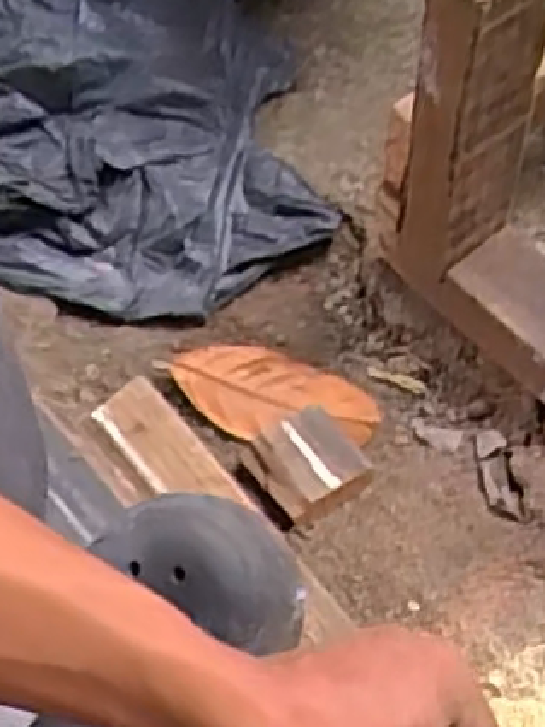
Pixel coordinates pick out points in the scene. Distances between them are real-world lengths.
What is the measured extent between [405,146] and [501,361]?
149 millimetres

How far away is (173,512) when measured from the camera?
1.705ft

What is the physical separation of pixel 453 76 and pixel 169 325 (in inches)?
10.74

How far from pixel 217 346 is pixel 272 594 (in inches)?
11.43

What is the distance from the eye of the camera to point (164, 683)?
1.143 ft

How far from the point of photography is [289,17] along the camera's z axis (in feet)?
3.013

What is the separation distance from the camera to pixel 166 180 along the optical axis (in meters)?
0.827

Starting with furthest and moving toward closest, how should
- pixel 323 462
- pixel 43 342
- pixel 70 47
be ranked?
pixel 70 47 → pixel 43 342 → pixel 323 462

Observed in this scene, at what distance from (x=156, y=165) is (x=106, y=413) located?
0.228m

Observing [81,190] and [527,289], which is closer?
[527,289]

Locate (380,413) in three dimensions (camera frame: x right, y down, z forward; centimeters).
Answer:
(7.0, 3.2, 75.2)

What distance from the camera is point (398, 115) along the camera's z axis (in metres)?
0.691

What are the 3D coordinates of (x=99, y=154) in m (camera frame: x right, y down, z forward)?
(-0.117, -0.141, 0.822)

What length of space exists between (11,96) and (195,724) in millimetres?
600

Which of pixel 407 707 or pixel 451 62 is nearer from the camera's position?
pixel 407 707

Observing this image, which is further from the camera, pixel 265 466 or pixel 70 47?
pixel 70 47

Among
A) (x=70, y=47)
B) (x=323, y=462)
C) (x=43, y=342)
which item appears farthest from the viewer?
(x=70, y=47)

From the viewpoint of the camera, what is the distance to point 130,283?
80.3 centimetres

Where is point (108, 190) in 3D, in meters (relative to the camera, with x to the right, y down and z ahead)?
(-0.110, -0.116, 0.816)

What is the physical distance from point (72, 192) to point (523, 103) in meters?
0.325

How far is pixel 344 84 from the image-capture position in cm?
89.3

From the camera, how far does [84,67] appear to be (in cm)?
85.5

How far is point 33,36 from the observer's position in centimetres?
86.4
